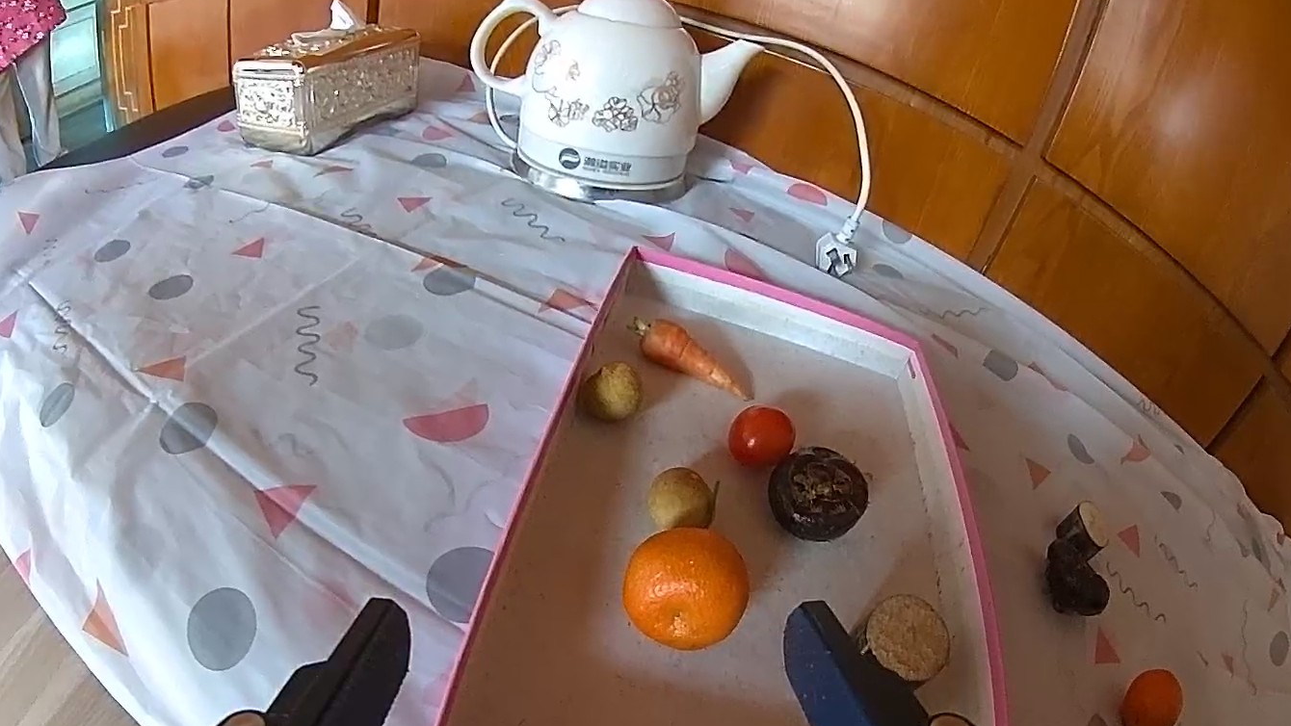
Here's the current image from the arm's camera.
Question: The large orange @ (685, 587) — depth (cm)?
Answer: 17.2

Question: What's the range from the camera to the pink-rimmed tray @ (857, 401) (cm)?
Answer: 30.9

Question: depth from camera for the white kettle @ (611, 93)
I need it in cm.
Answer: 37.5

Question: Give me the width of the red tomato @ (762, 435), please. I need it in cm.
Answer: 3.0

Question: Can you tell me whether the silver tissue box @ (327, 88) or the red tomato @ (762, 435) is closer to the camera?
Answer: red tomato

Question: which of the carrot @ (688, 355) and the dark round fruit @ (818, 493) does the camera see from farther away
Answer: carrot

